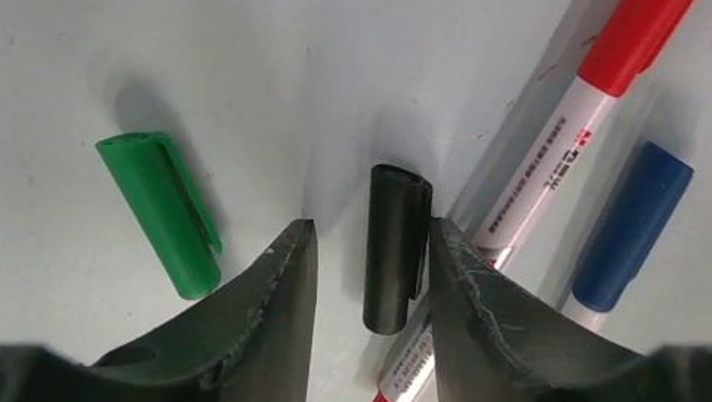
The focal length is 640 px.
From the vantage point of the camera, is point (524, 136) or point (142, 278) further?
point (142, 278)

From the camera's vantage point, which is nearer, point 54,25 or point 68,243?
point 54,25

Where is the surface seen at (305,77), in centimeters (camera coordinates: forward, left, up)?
(14.0, 1.1, 2.8)

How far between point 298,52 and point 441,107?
3.4cm

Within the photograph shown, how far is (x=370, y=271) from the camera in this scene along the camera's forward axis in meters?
0.15

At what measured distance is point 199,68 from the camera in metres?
0.14

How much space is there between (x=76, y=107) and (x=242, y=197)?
4.2 centimetres

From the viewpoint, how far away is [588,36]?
0.437 feet

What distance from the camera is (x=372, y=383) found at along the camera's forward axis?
0.18 meters

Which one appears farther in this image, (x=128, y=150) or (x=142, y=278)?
(x=142, y=278)

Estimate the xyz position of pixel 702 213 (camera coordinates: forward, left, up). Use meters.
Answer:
(0.151, -0.084, -0.003)

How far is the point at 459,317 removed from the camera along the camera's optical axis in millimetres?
90

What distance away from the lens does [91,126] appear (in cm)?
14.7

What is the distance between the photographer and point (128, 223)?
0.517 feet

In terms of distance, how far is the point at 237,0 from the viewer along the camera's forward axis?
0.438 feet

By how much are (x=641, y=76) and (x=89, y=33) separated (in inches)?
4.79

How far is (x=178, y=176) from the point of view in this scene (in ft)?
0.48

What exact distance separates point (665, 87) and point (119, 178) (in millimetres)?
123

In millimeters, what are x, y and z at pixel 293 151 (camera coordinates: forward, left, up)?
(148, 14, 12)

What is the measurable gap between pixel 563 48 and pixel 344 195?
0.06 metres

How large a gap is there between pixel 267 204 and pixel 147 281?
3.9 centimetres
